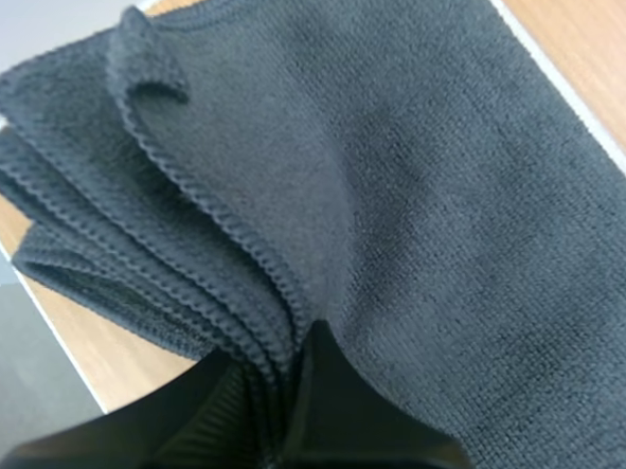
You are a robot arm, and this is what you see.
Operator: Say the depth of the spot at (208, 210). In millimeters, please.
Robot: 105 mm
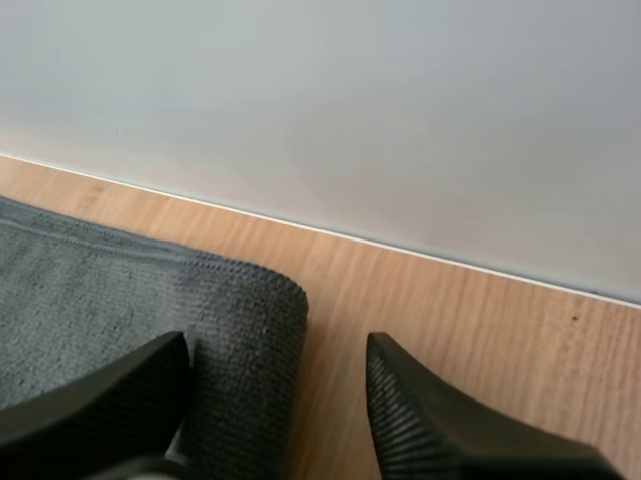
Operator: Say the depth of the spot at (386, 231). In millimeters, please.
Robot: 138 mm
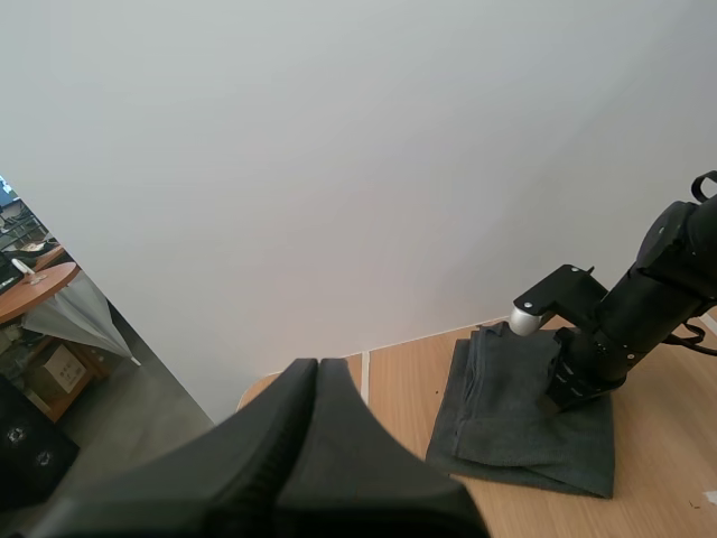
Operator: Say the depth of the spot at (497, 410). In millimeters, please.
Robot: 513 mm
